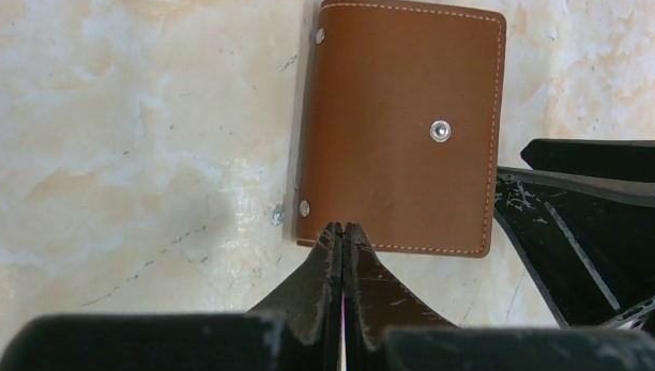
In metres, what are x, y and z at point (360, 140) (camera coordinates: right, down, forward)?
(0.013, -0.018, 0.187)

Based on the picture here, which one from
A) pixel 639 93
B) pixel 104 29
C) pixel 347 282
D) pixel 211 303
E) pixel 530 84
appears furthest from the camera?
pixel 639 93

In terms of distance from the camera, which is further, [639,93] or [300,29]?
[639,93]

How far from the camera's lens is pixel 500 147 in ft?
0.89

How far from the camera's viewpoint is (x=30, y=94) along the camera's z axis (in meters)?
0.15

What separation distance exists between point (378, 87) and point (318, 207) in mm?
55

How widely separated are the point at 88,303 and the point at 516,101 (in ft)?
0.81

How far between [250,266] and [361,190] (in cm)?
5.5

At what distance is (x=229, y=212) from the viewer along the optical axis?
18.5cm

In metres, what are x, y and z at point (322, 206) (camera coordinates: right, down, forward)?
(-0.002, 0.009, 0.188)

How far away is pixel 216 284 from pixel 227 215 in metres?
0.03

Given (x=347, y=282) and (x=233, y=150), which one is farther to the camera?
(x=233, y=150)

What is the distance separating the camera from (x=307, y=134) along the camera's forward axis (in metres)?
0.19

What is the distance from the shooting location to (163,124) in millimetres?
171

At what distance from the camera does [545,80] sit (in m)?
0.29

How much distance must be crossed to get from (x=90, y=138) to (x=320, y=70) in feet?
0.30

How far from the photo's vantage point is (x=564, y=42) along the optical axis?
304mm

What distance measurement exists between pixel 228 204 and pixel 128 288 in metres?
0.05

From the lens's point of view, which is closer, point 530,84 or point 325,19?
point 325,19

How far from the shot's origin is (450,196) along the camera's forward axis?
19.1 cm

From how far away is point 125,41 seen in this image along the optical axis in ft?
0.53

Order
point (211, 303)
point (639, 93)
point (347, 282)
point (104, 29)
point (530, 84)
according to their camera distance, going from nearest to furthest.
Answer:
point (347, 282) → point (104, 29) → point (211, 303) → point (530, 84) → point (639, 93)

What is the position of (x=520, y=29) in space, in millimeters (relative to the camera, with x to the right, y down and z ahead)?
(119, -97, 278)
